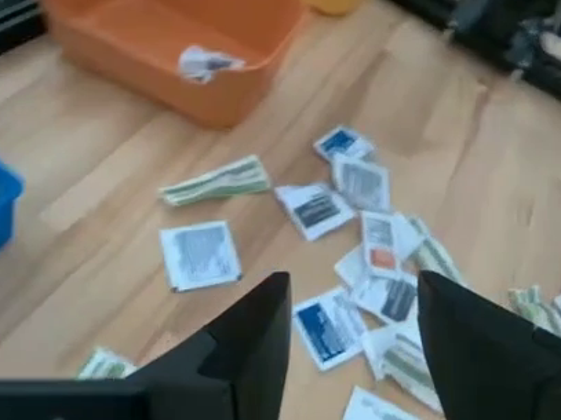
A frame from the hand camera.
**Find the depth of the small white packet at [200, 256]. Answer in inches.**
12.5 inches

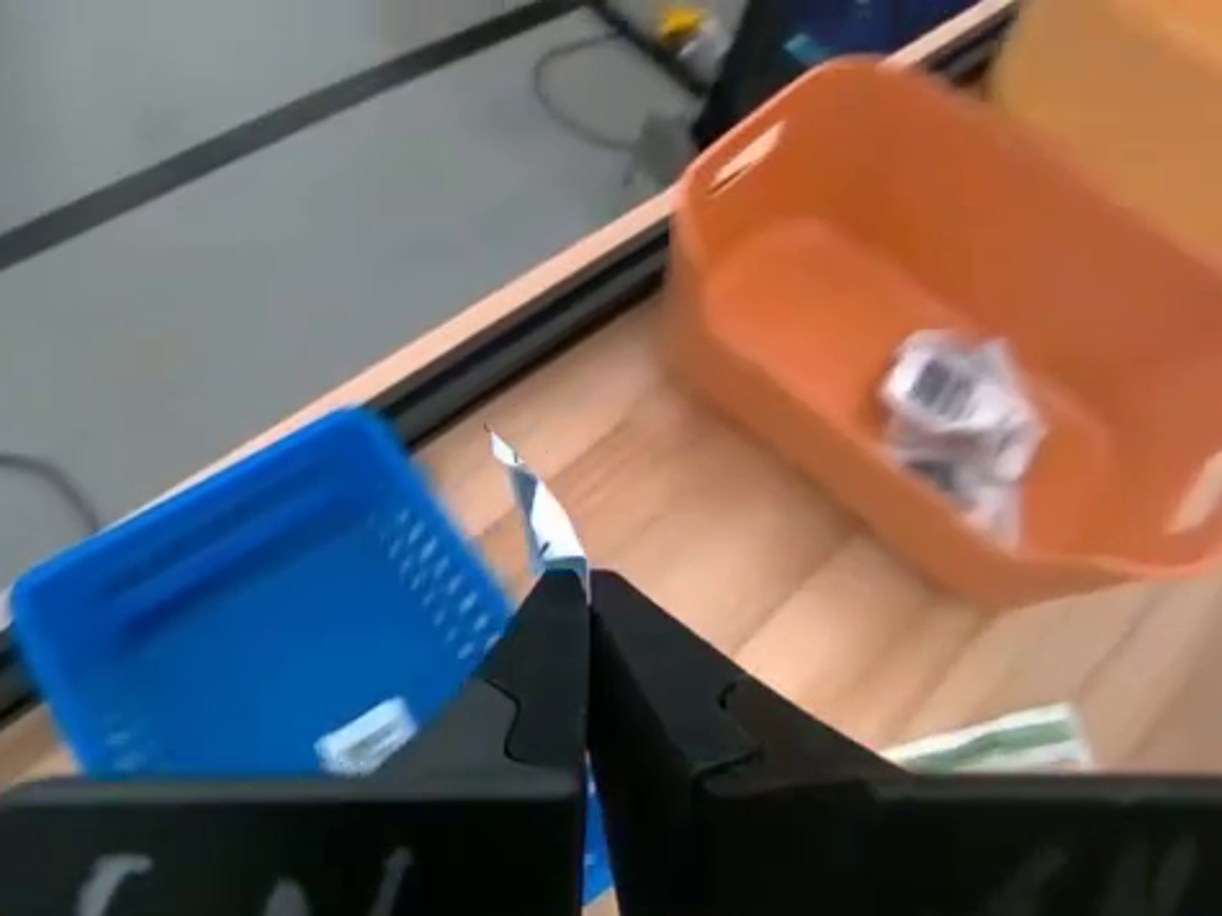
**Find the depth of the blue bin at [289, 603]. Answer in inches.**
10.9 inches

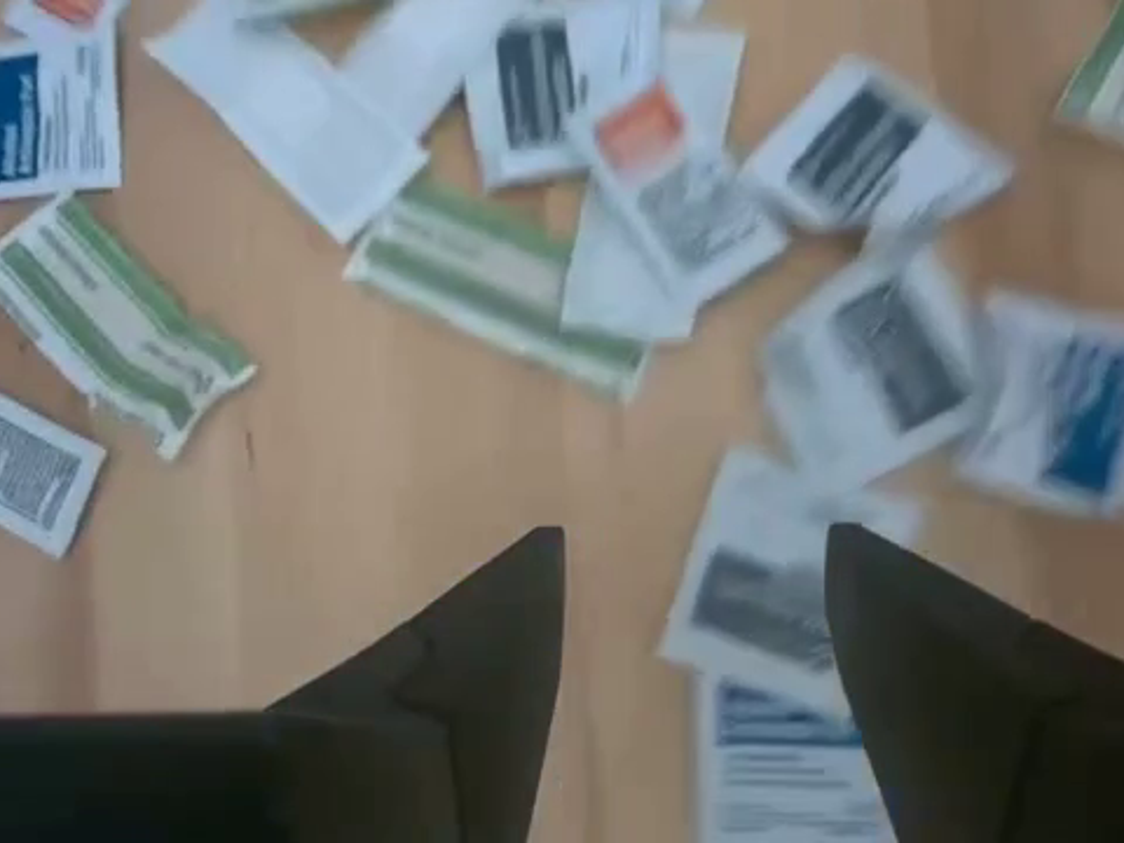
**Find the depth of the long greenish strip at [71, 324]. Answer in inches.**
8.2 inches

